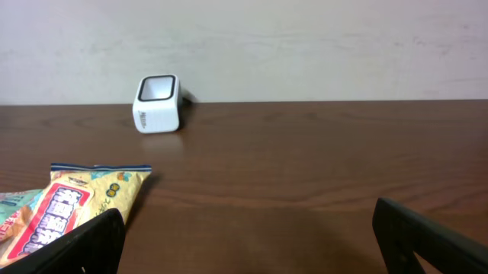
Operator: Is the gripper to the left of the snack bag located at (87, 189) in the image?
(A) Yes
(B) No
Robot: B
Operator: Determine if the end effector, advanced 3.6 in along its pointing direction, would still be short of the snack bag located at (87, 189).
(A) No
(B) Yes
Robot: B
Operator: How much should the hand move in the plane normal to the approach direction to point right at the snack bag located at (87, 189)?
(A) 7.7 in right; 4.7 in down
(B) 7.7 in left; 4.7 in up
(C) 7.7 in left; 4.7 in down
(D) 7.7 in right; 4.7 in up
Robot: C
